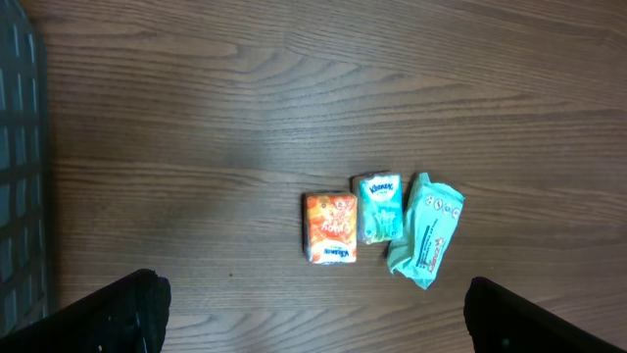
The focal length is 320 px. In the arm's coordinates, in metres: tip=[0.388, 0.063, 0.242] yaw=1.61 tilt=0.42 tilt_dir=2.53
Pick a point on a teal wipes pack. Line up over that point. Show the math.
Teal wipes pack: pixel (427, 228)
Where the gripper would land: (252, 180)
Gap right in the image ≈ 0.197 m
Gap up in the image ≈ -0.060 m
Image right, in the arm's axes = (cos(yaw), sin(yaw)) = (cos(1.61), sin(1.61)) = (-0.039, 0.999)
Image up, in the arm's axes = (-sin(yaw), cos(yaw)) = (-0.999, -0.039)
Move = gap right × image right + gap up × image up = 0.197 × (-0.039, 0.999) + (-0.060) × (-0.999, -0.039) = (0.052, 0.199) m
Goal = tip + move = (0.388, 0.063) + (0.052, 0.199) = (0.440, 0.262) m
Length of the move = √(0.052² + 0.199²) = 0.206 m
Lined up already (within 0.02 m)? 0.206 ≥ 0.02, so no
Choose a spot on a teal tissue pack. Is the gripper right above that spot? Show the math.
Teal tissue pack: pixel (378, 207)
Where the gripper would land: (252, 180)
Gap right in the image ≈ 0.130 m
Gap up in the image ≈ -0.029 m
Image right, in the arm's axes = (cos(yaw), sin(yaw)) = (cos(1.61), sin(1.61)) = (-0.039, 0.999)
Image up, in the arm's axes = (-sin(yaw), cos(yaw)) = (-0.999, -0.039)
Move = gap right × image right + gap up × image up = 0.130 × (-0.039, 0.999) + (-0.029) × (-0.999, -0.039) = (0.024, 0.131) m
Goal = tip + move = (0.388, 0.063) + (0.024, 0.131) = (0.412, 0.194) m
Length of the move = √(0.024² + 0.131²) = 0.133 m
Lined up (within 0.02 m)? 0.133 ≥ 0.02, so no
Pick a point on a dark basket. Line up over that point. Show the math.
Dark basket: pixel (20, 168)
Where the gripper would land: (252, 180)
Gap right in the image ≈ -0.166 m
Gap up in the image ≈ 0.023 m
Image right, in the arm's axes = (cos(yaw), sin(yaw)) = (cos(1.61), sin(1.61)) = (-0.039, 0.999)
Image up, in the arm's axes = (-sin(yaw), cos(yaw)) = (-0.999, -0.039)
Move = gap right × image right + gap up × image up = -0.166 × (-0.039, 0.999) + 0.023 × (-0.999, -0.039) = (-0.017, -0.167) m
Goal = tip + move = (0.388, 0.063) + (-0.017, -0.167) = (0.371, -0.104) m
Length of the move = √((-0.017)² + (-0.167)²) = 0.168 m
Lined up already (within 0.02 m)? 0.168 ≥ 0.02, so no
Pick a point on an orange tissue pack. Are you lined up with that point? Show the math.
Orange tissue pack: pixel (329, 227)
Where the gripper would land: (252, 180)
Gap right in the image ≈ 0.075 m
Gap up in the image ≈ -0.048 m
Image right, in the arm's axes = (cos(yaw), sin(yaw)) = (cos(1.61), sin(1.61)) = (-0.039, 0.999)
Image up, in the arm's axes = (-sin(yaw), cos(yaw)) = (-0.999, -0.039)
Move = gap right × image right + gap up × image up = 0.075 × (-0.039, 0.999) + (-0.048) × (-0.999, -0.039) = (0.045, 0.077) m
Goal = tip + move = (0.388, 0.063) + (0.045, 0.077) = (0.433, 0.140) m
Length of the move = √(0.045² + 0.077²) = 0.089 m
Lined up (within 0.02 m)? 0.089 ≥ 0.02, so no
